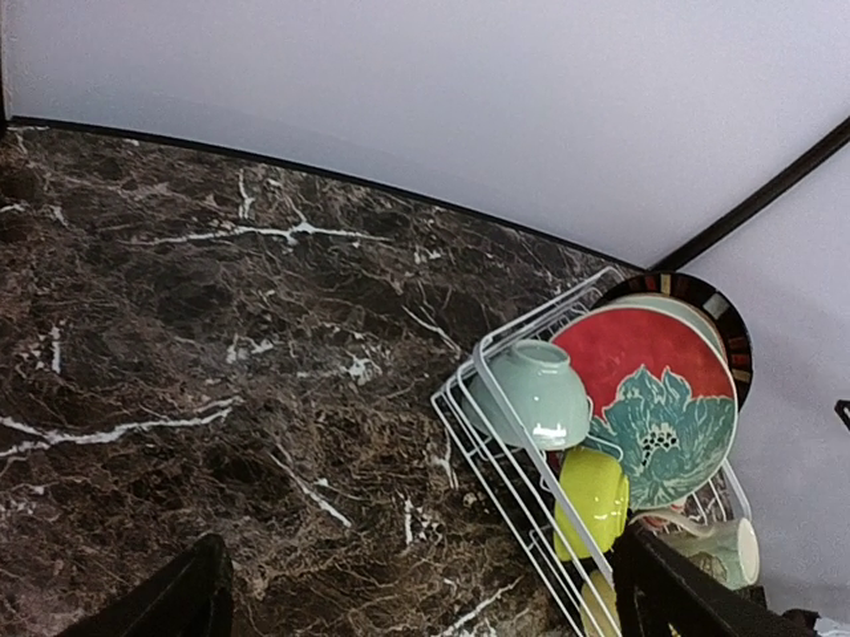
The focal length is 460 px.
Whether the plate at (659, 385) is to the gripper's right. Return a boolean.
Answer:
true
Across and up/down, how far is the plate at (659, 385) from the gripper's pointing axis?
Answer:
229 millimeters to the right, then 127 millimeters down
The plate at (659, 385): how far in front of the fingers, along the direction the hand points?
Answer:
267 millimeters
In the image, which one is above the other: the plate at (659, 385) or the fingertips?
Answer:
the plate at (659, 385)
